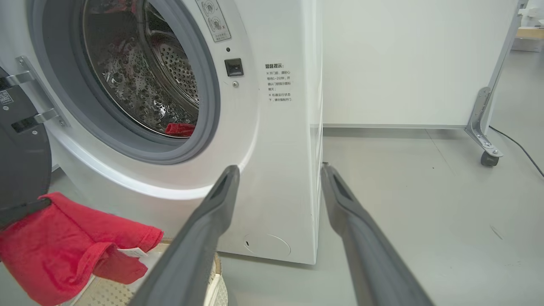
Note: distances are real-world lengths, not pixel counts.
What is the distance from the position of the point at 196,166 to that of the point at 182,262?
13.48 inches

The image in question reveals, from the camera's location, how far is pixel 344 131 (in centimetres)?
102.7

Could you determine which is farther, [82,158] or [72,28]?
[82,158]

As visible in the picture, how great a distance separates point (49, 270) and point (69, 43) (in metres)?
0.365

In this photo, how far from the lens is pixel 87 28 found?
36.2 cm

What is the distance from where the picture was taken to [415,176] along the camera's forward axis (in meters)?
0.697

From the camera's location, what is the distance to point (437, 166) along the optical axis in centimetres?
71.8

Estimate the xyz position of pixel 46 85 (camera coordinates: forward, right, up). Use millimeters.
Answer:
(356, -404, 150)

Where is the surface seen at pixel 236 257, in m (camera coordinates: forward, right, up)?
(0.545, -0.090, -0.236)

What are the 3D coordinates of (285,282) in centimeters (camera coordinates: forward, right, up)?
(47.7, 3.6, -26.5)

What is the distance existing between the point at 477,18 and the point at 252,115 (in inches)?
31.78

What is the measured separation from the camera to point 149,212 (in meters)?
0.481

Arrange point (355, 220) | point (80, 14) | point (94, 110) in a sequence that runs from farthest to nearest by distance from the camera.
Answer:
point (94, 110)
point (80, 14)
point (355, 220)

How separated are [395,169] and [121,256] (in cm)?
81.5

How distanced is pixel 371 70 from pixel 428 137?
1.353 ft

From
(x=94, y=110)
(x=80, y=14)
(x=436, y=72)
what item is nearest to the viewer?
(x=80, y=14)

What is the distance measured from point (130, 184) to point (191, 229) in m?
0.459

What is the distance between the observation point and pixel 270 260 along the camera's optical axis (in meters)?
0.526

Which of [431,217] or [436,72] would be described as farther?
[436,72]

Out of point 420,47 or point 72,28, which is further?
point 420,47

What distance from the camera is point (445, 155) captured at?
2.509 ft

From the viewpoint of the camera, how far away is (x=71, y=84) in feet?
1.189

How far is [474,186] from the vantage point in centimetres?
62.2
